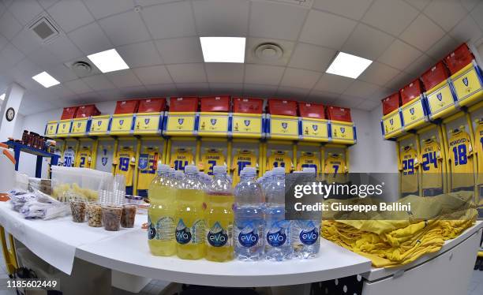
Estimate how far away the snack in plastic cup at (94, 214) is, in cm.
84.3
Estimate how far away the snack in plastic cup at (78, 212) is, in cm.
90.1
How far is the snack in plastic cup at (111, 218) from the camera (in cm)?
79.6
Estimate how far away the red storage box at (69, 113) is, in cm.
426.6
